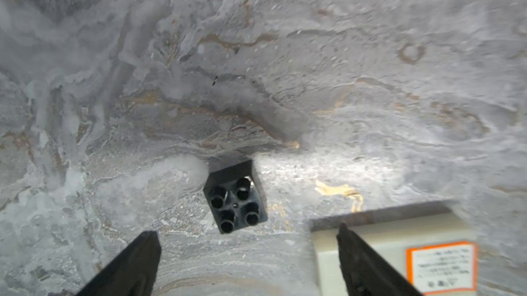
Input: Judging by the image, how wide do you think the orange label seen at (443, 265) is? Tell me briefly.
Output: Approximately 42 mm.
